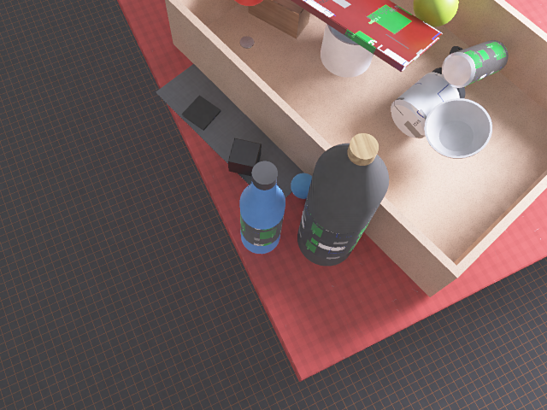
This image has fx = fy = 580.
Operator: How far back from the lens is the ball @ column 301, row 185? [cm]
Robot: ~87.2 centimeters
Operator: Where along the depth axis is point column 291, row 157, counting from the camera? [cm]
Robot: ~92.0 centimeters
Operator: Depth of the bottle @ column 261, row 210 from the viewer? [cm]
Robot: ~72.3 centimeters
